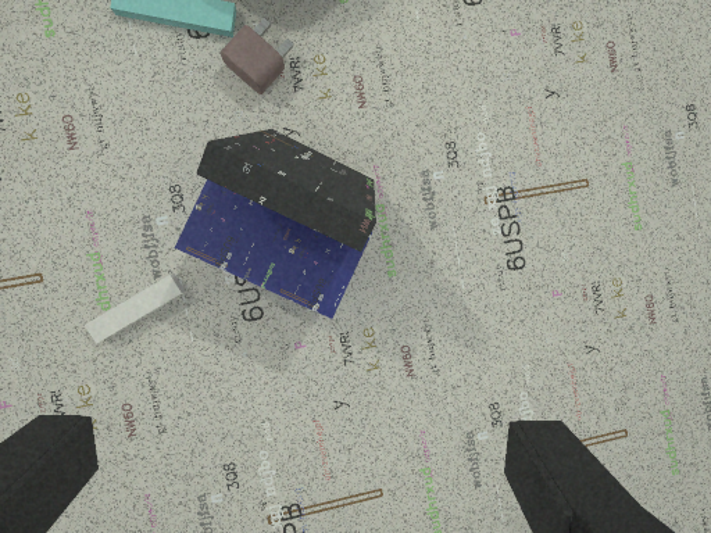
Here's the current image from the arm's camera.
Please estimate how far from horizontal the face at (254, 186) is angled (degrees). 20°
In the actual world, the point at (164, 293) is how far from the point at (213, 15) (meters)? 0.209 metres
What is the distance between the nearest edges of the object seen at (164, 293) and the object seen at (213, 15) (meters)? 0.186 metres
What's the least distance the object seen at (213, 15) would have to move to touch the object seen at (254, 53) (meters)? 0.008 metres
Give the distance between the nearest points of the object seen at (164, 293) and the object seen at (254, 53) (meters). 0.152 metres
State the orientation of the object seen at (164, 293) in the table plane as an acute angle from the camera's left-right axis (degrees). 31°
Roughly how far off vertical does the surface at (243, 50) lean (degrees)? 90°
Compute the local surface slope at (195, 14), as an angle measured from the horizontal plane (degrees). 0°
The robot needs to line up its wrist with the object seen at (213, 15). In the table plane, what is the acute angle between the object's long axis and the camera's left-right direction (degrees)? 8°
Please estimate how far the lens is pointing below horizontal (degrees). 83°
